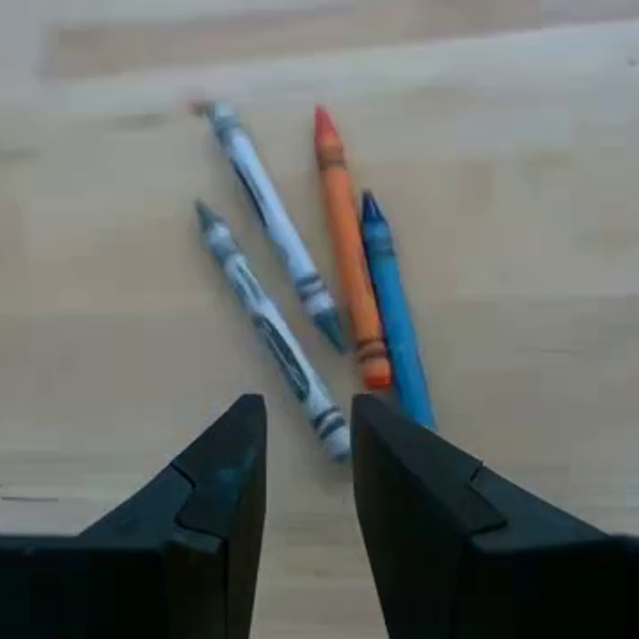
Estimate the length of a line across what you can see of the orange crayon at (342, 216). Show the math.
Real span ≈ 9.2 cm
Edges: (319, 106), (379, 388)
Span in pixels = √((379 - 319)² + (388 - 106)²) = 288 px
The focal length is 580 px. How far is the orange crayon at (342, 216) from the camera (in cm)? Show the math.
Distance = focal length · real span / span in pixels = 580 · 9.2 / 288 = 18.5 cm
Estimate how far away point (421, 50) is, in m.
0.186
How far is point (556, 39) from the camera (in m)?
0.177
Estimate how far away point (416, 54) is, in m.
0.186
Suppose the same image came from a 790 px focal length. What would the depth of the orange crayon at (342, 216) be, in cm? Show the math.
Distance = focal length · real span / span in pixels = 790 · 9.2 / 288 = 25.2 cm
